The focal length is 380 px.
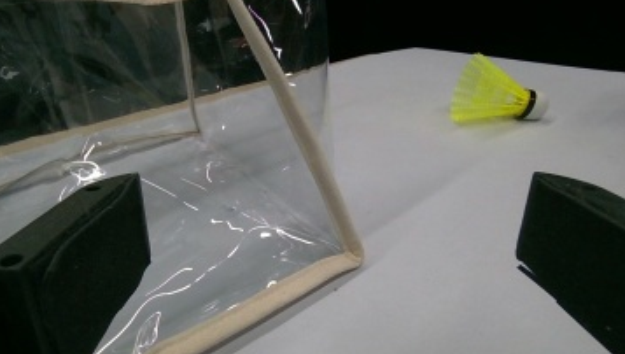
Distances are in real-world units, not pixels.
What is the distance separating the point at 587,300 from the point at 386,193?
193 millimetres

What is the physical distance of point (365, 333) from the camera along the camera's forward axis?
16.3cm

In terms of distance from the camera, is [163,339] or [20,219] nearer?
[163,339]

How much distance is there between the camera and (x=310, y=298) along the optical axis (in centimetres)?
18.2

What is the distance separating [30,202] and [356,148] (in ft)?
0.830

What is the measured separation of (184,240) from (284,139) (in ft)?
0.527

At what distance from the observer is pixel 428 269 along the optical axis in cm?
19.8

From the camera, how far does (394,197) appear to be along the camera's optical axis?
0.858ft

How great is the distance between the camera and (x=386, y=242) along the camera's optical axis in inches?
8.60

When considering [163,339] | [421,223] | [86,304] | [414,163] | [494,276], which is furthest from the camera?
[414,163]

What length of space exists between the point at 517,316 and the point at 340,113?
0.286 meters

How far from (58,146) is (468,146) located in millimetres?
362

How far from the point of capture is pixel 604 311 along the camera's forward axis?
0.070 metres

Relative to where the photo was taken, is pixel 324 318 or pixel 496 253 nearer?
pixel 324 318

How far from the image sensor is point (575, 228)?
0.075 m

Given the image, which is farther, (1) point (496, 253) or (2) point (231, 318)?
(1) point (496, 253)

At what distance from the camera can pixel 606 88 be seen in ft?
1.551

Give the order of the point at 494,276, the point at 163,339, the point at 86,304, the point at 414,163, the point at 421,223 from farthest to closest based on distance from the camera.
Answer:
1. the point at 414,163
2. the point at 421,223
3. the point at 494,276
4. the point at 163,339
5. the point at 86,304

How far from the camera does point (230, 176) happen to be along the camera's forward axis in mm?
295

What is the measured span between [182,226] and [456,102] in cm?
28.1

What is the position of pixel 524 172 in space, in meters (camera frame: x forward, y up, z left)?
(0.288, 0.003, -0.160)

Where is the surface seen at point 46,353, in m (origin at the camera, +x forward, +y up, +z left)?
(0.059, -0.028, 0.042)

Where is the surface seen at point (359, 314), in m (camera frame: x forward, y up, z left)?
(0.173, -0.063, -0.022)
